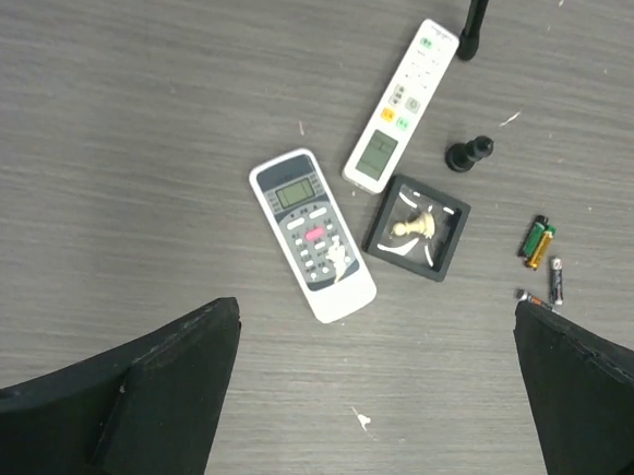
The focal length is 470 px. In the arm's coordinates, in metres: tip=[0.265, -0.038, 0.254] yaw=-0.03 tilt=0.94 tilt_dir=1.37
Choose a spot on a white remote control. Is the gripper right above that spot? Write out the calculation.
White remote control: at (375, 154)
Spot straight below the gripper: (311, 286)
Error right in the picture ≈ 0.049 m
Error up in the picture ≈ 0.106 m
Picture right, in the arm's axes = (cos(yaw), sin(yaw)) = (cos(-0.03), sin(-0.03)) = (1.000, -0.030)
Picture up, in the arm's axes = (-sin(yaw), cos(yaw)) = (0.030, 1.000)
Move = error right · picture right + error up · picture up = 0.049 · (1.000, -0.030) + 0.106 · (0.030, 1.000) = (0.052, 0.105) m
Goal = tip + move = (0.265, -0.038) + (0.052, 0.105) = (0.317, 0.067) m
Distance to move = √(0.052² + 0.105²) = 0.117 m
Lined up (within 0.02 m)? 0.117 ≥ 0.02, so no
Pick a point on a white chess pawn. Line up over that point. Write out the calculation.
White chess pawn: at (420, 227)
Spot straight below the gripper: (311, 286)
Error right in the picture ≈ 0.088 m
Error up in the picture ≈ 0.049 m
Picture right, in the arm's axes = (cos(yaw), sin(yaw)) = (cos(-0.03), sin(-0.03)) = (1.000, -0.030)
Picture up, in the arm's axes = (-sin(yaw), cos(yaw)) = (0.030, 1.000)
Move = error right · picture right + error up · picture up = 0.088 · (1.000, -0.030) + 0.049 · (0.030, 1.000) = (0.089, 0.046) m
Goal = tip + move = (0.265, -0.038) + (0.089, 0.046) = (0.354, 0.008) m
Distance to move = √(0.089² + 0.046²) = 0.100 m
Lined up already (within 0.02 m)? 0.100 ≥ 0.02, so no
